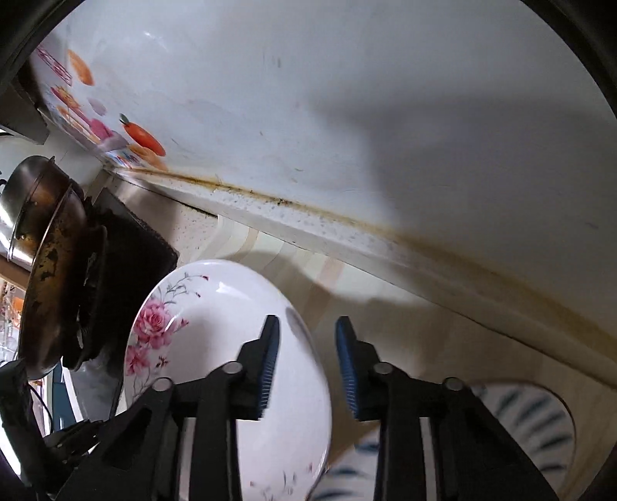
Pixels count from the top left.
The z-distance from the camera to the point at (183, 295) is 0.185 m.
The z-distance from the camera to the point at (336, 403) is 0.132 m.
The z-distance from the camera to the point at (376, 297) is 0.148 m.
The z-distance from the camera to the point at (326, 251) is 0.159 m.
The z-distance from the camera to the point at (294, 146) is 0.097 m.
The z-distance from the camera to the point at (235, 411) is 0.063 m.
